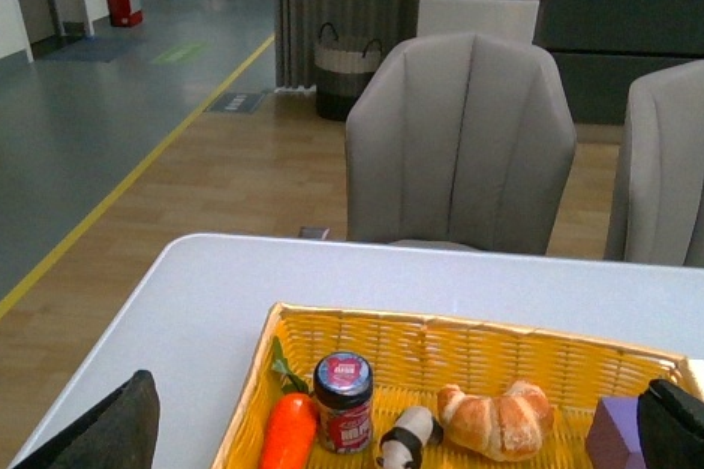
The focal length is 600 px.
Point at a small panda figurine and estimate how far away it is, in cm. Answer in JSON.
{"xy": [417, 427], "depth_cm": 46.7}
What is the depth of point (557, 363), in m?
0.543
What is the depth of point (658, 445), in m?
0.093
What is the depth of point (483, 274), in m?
0.771
